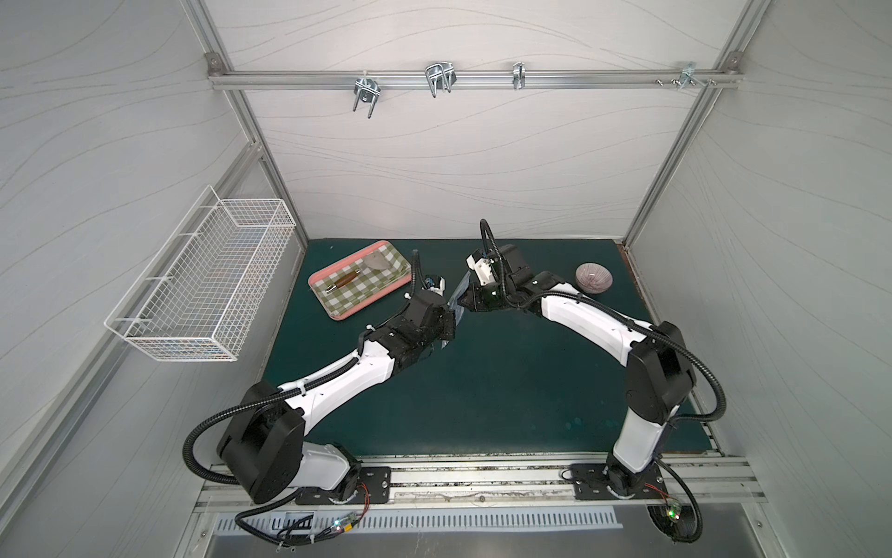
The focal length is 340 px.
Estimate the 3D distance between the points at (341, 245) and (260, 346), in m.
0.421
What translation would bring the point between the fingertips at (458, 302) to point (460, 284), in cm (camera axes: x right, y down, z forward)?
0.6, -4.5, 1.6
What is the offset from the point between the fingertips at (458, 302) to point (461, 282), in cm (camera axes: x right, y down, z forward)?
0.9, -4.9, 1.4
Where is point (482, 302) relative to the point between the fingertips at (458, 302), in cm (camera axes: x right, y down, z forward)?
5.5, -0.8, -9.4
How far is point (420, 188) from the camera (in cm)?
109.8
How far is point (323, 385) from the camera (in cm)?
47.9
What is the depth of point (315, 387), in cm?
46.9
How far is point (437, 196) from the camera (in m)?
1.123
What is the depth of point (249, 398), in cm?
44.0
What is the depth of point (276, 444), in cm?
41.4
